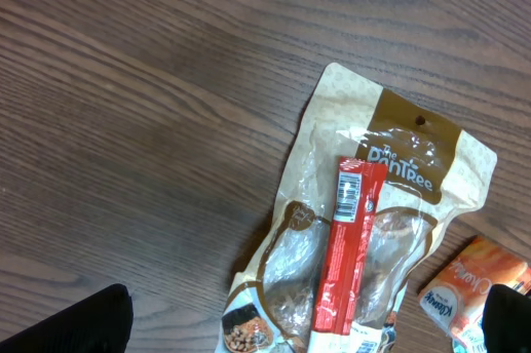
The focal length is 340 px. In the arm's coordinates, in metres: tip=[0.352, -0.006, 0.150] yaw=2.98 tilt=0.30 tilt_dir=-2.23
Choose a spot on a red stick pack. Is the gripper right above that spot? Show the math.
Red stick pack: pixel (336, 335)
Where the gripper would land: (270, 189)
Offset right in the picture ≈ 0.045 m
Offset up in the picture ≈ -0.100 m
Picture right, in the arm's axes = (cos(yaw), sin(yaw)) = (cos(2.98), sin(2.98)) = (-0.987, 0.161)
Picture up, in the arm's axes = (-sin(yaw), cos(yaw)) = (-0.161, -0.987)
Move = offset right × picture right + offset up × picture up = 0.045 × (-0.987, 0.161) + (-0.100) × (-0.161, -0.987) = (-0.028, 0.106) m
Goal = tip + move = (0.352, -0.006) + (-0.028, 0.106) = (0.324, 0.100) m
Distance to move = √((-0.028)² + 0.106²) = 0.110 m
Lined up (within 0.02 m)? 0.110 ≥ 0.02, so no
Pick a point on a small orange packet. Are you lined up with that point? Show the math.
Small orange packet: pixel (484, 266)
Where the gripper would land: (270, 189)
Offset right in the picture ≈ 0.159 m
Offset up in the picture ≈ -0.056 m
Picture right, in the arm's axes = (cos(yaw), sin(yaw)) = (cos(2.98), sin(2.98)) = (-0.987, 0.161)
Picture up, in the arm's axes = (-sin(yaw), cos(yaw)) = (-0.161, -0.987)
Move = offset right × picture right + offset up × picture up = 0.159 × (-0.987, 0.161) + (-0.056) × (-0.161, -0.987) = (-0.148, 0.081) m
Goal = tip + move = (0.352, -0.006) + (-0.148, 0.081) = (0.204, 0.075) m
Distance to move = √((-0.148)² + 0.081²) = 0.169 m
Lined up (within 0.02 m)? 0.169 ≥ 0.02, so no
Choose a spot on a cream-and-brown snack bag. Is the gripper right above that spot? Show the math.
Cream-and-brown snack bag: pixel (364, 123)
Where the gripper would land: (270, 189)
Offset right in the picture ≈ 0.064 m
Offset up in the picture ≈ 0.049 m
Picture right, in the arm's axes = (cos(yaw), sin(yaw)) = (cos(2.98), sin(2.98)) = (-0.987, 0.161)
Picture up, in the arm's axes = (-sin(yaw), cos(yaw)) = (-0.161, -0.987)
Move = offset right × picture right + offset up × picture up = 0.064 × (-0.987, 0.161) + 0.049 × (-0.161, -0.987) = (-0.071, -0.038) m
Goal = tip + move = (0.352, -0.006) + (-0.071, -0.038) = (0.281, -0.044) m
Distance to move = √((-0.071)² + (-0.038)²) = 0.081 m
Lined up (within 0.02 m)? 0.081 ≥ 0.02, so no
